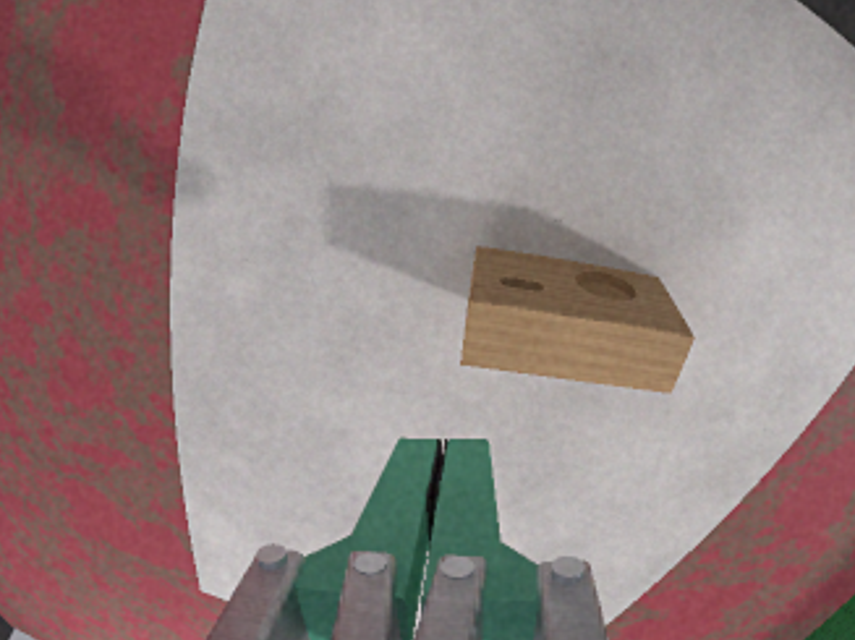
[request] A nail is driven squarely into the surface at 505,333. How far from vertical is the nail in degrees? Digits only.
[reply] 0
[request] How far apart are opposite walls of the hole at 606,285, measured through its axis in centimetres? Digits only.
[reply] 2.0
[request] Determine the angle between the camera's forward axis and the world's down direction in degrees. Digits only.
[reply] 31
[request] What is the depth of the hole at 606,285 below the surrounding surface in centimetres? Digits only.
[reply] 0.4
